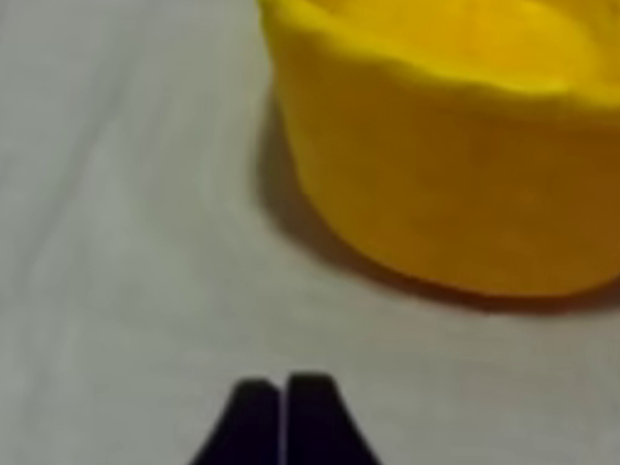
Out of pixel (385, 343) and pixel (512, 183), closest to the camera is pixel (512, 183).
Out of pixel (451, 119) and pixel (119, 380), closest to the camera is pixel (451, 119).
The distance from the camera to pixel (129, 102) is 39.3 cm.
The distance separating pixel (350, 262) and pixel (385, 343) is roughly 3.7 cm.
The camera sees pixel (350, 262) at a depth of 34.7 cm.
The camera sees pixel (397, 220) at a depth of 30.9 cm.
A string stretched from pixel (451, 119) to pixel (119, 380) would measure 13.5 cm.
